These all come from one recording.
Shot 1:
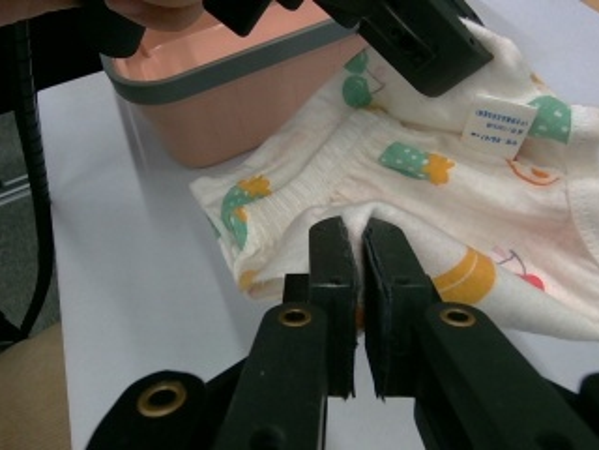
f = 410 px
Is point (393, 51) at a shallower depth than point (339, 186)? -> yes
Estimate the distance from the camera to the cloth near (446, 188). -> about 12.8 centimetres
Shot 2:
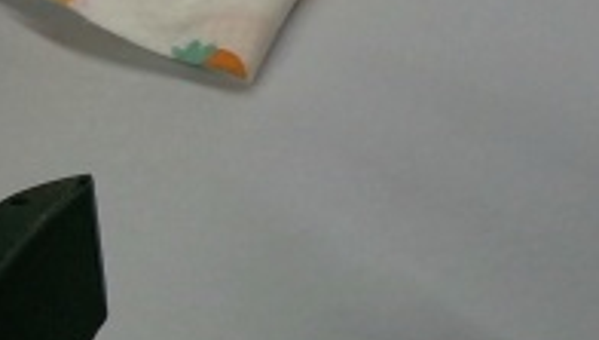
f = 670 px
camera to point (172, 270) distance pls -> about 15.3 centimetres
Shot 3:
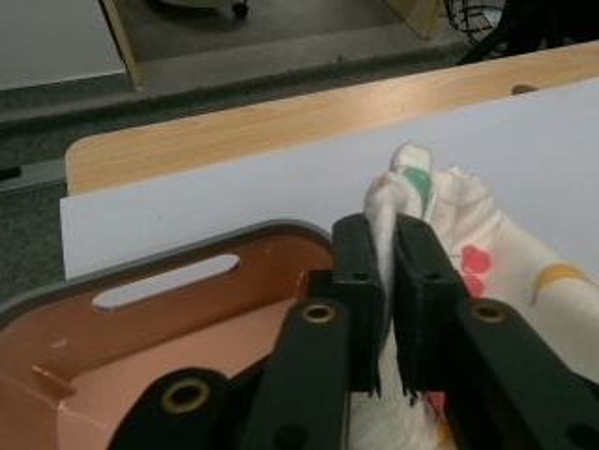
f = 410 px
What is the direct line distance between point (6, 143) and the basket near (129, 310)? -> about 127.5 centimetres
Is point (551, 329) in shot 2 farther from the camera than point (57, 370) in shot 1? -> no
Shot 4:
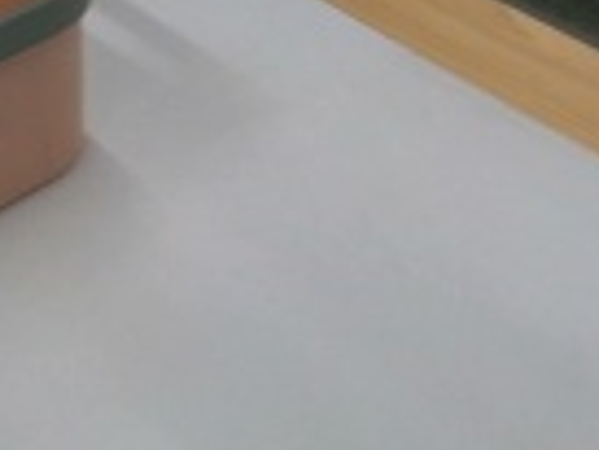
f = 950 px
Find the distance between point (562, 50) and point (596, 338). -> about 20.7 centimetres
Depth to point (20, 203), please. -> about 37.0 centimetres
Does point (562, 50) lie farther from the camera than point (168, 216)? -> yes
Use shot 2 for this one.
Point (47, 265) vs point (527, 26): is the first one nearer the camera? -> yes
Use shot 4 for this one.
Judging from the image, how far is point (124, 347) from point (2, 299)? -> about 5.1 centimetres
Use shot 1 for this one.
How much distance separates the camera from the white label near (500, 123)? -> about 12.2 centimetres
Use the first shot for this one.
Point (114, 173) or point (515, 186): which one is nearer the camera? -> point (515, 186)
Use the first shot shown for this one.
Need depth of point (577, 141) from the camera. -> about 11.4 centimetres
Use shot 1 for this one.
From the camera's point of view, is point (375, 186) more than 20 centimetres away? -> no
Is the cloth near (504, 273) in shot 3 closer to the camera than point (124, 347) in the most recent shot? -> yes
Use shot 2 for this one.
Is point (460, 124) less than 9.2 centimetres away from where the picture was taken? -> no
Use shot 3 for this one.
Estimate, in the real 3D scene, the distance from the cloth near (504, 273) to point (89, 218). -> about 32.7 centimetres
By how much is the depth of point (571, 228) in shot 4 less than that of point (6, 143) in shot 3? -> 87.1 centimetres
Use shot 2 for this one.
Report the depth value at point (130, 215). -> about 16.4 centimetres
